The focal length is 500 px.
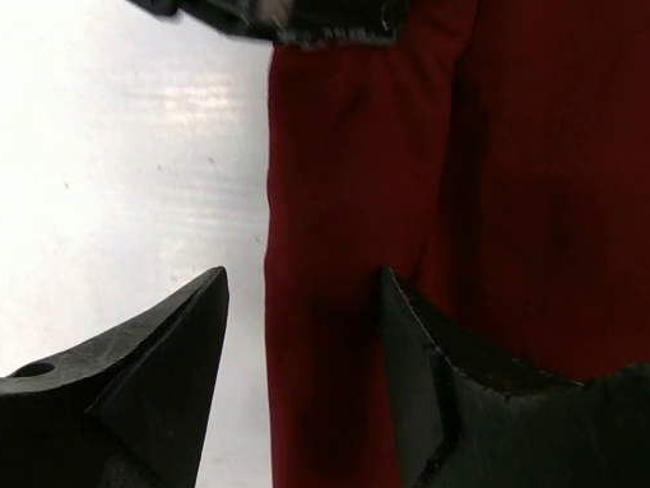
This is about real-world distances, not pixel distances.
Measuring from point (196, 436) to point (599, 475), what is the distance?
0.097m

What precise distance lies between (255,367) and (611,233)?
0.143m

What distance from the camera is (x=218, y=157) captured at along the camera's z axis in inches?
7.74

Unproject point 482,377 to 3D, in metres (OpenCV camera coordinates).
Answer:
(0.023, 0.020, 0.074)

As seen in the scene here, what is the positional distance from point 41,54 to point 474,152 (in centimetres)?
17.7

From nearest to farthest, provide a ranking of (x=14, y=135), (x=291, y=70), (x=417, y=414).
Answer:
(x=417, y=414)
(x=291, y=70)
(x=14, y=135)

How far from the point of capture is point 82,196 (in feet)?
0.679

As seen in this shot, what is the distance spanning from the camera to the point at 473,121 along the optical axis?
0.568 ft

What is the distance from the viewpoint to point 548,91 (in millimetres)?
166

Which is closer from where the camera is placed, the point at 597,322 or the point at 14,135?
the point at 597,322

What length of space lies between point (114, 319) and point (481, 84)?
0.570 feet

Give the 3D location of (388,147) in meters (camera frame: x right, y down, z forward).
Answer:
(0.019, -0.030, 0.153)

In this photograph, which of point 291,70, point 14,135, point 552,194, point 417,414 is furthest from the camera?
point 14,135

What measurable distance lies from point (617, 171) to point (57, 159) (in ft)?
0.701

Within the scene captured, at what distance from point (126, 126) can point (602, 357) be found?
7.90 inches

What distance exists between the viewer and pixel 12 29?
0.199m

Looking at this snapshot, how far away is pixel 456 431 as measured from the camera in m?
0.067

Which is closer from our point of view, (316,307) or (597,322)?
(316,307)

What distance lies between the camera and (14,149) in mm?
208

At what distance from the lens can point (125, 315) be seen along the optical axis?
0.700ft

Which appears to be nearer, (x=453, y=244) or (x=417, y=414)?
(x=417, y=414)

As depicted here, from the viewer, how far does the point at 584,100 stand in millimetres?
164

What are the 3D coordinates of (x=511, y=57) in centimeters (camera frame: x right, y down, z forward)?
(6.3, -6.3, 16.6)
